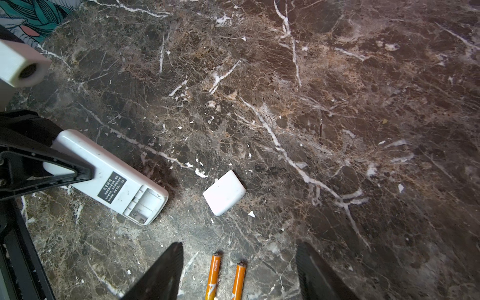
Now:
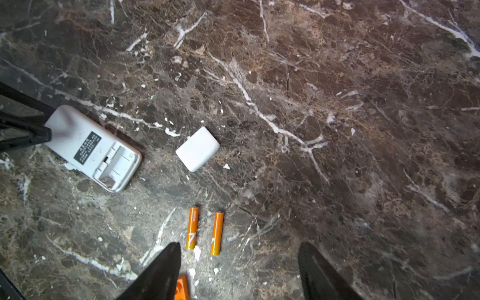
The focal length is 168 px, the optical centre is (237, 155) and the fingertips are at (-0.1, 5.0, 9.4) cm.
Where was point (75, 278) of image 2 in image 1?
out of view
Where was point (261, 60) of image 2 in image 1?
[293, 104]
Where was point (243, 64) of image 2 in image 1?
[274, 109]
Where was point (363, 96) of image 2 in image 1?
[413, 146]
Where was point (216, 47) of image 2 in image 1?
[248, 92]
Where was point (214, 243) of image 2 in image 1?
[234, 298]
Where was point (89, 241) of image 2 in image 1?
[120, 272]
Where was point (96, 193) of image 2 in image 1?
[131, 226]
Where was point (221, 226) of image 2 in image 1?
[243, 280]
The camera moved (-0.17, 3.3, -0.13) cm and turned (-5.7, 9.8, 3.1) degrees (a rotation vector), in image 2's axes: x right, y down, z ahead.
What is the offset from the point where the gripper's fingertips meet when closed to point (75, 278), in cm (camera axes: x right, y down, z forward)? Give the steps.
Match in image 1: out of view, so can't triangulate
Estimated depth ≈ 19.9 cm
Right of the camera ≈ -19.3 cm
Down from the camera ≈ 13.6 cm
From the fingertips = (right, down, depth) − fingertips = (-19.3, 13.6, 19.9) − (-0.1, 5.0, 9.4) = (-19.2, 8.6, 10.5) cm
If I closed now, would that point be between the fingertips? no
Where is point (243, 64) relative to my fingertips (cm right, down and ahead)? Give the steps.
Match in image 1: (274, 109)
Lens distortion: small, but non-square pixels can throw off triangulation
Estimated depth ≈ 23.5 cm
Right of the camera ≈ 0.8 cm
Down from the camera ≈ -11.9 cm
From the fingertips = (right, down, depth) − fingertips = (0.8, -11.9, 23.5) − (-0.1, 5.0, 9.4) = (0.9, -16.9, 14.1) cm
If I closed now, would that point be between the fingertips? no
